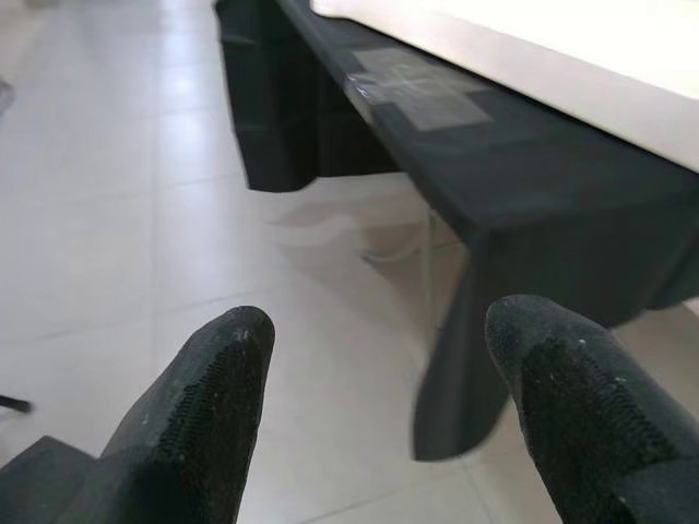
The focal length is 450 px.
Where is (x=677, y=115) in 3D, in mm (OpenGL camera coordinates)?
(186, 85, -258)

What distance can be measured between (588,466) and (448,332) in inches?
8.48

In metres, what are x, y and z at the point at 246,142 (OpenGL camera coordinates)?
(-0.264, 0.284, -1.060)

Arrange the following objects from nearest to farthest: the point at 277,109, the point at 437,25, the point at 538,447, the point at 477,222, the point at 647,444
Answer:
the point at 647,444 < the point at 538,447 < the point at 477,222 < the point at 437,25 < the point at 277,109

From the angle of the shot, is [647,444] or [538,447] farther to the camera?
[538,447]

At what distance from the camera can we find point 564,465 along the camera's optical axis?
0.072 meters

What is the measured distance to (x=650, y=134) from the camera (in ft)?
0.908

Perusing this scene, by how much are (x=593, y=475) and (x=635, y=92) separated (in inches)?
11.22

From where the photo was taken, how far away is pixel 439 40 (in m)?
0.386

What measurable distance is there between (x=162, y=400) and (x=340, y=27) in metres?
0.476

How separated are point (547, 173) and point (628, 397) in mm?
241

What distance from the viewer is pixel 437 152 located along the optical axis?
0.296 metres

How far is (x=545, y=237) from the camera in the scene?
0.251m

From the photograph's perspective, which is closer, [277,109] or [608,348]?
[608,348]

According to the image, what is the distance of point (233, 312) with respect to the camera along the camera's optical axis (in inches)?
3.64

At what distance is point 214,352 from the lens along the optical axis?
0.253 ft

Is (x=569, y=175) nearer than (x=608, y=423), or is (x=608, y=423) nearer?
(x=608, y=423)

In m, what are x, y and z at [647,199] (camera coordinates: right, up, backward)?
(0.171, 0.036, -0.261)

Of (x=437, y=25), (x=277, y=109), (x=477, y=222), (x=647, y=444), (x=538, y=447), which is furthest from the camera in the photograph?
(x=277, y=109)

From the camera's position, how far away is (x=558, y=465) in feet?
0.242

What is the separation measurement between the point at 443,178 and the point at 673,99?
13.7 centimetres

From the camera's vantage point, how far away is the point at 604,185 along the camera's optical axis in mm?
267

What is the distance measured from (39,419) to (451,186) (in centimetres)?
101.8
